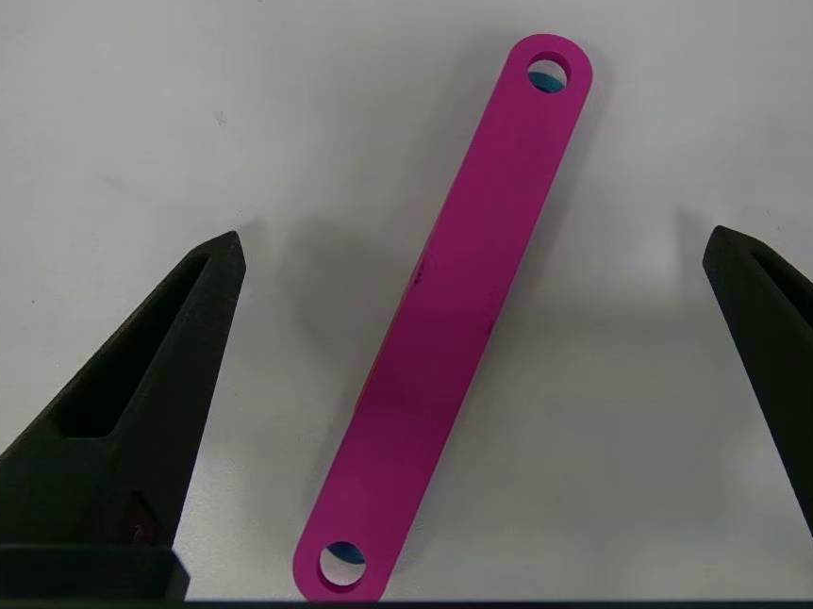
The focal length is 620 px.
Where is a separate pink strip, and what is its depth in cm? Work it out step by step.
Location: (448, 318)
Opposite edges: (400, 303), (488, 340)
Apparent size = sqrt((488 - 400)^2 + (340 - 303)^2) = 95 px
Real size ≈ 2.0 cm
Distance from the camera = focal length * real size / apparent size = 620 * 2.0 / 95 = 13.1 cm
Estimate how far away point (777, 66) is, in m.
0.158
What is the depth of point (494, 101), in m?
0.140
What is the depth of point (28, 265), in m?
0.143
